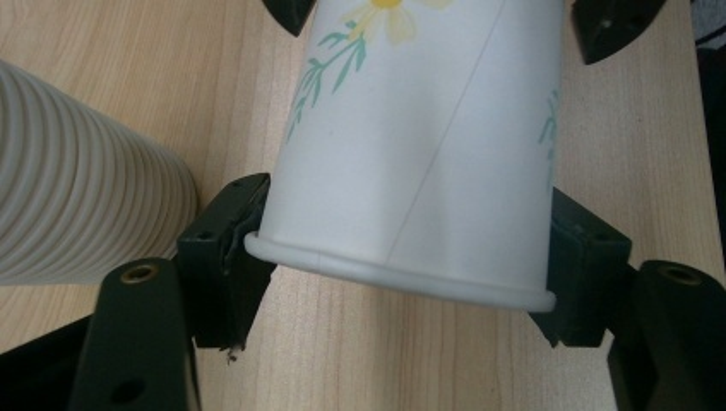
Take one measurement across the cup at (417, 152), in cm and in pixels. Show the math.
Physical size: about 4.2 cm
Endpoints: (282, 149), (554, 156)
Size in pixels = sqrt((554 - 282)^2 + (156 - 149)^2) = 272 px
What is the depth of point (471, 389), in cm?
15.3
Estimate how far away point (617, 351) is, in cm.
6.3
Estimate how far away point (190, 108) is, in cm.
19.5
